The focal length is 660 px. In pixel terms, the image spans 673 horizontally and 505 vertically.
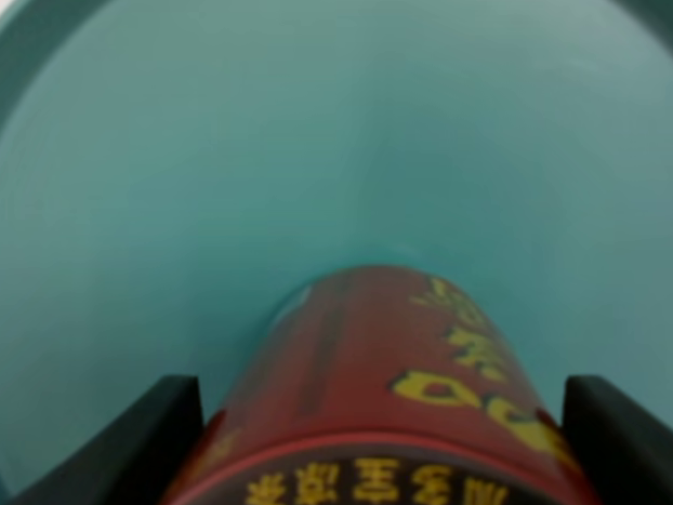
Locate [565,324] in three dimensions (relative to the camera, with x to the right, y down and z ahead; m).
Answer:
(0.055, 0.018, 0.160)

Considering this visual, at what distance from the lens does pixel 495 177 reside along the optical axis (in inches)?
6.02

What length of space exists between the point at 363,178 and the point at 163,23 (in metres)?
0.056

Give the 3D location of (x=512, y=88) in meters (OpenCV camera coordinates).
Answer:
(0.039, -0.037, 0.148)

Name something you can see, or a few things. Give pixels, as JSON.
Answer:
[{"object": "can", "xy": [369, 381]}]

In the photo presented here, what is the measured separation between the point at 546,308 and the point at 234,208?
7.9 cm

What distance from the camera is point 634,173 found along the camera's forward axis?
15.1 cm

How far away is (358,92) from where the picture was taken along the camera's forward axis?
14.8 cm

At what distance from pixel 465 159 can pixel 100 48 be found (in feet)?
0.282

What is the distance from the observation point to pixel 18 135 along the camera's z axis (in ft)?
0.497

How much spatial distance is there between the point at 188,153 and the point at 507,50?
0.075 meters

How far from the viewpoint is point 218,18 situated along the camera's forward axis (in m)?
0.144

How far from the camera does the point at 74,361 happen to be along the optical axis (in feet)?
0.536

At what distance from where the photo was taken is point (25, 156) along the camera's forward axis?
15.3 centimetres

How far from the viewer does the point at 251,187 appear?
153mm
